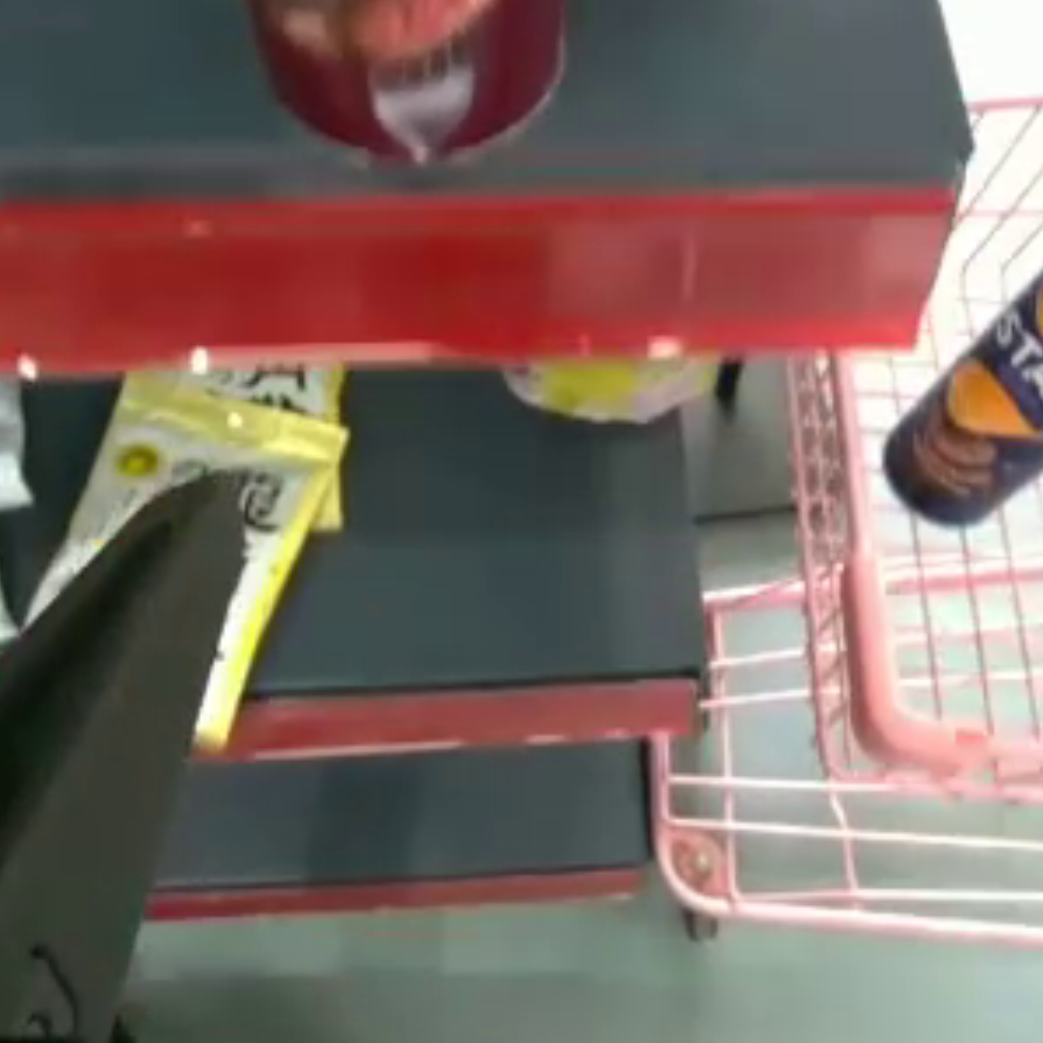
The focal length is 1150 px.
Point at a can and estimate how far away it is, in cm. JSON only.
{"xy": [407, 12], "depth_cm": 19.6}
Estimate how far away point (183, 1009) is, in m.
1.032
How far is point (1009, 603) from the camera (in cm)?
118.5
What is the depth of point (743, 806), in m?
1.119
